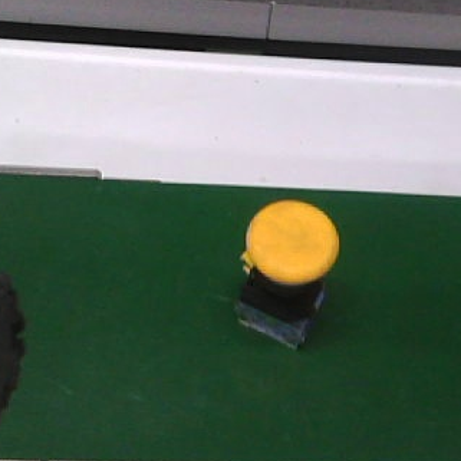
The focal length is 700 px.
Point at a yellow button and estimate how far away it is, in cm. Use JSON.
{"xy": [293, 243], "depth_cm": 28.6}
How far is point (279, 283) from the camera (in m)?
0.293
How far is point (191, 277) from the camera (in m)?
0.352
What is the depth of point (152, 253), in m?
0.359
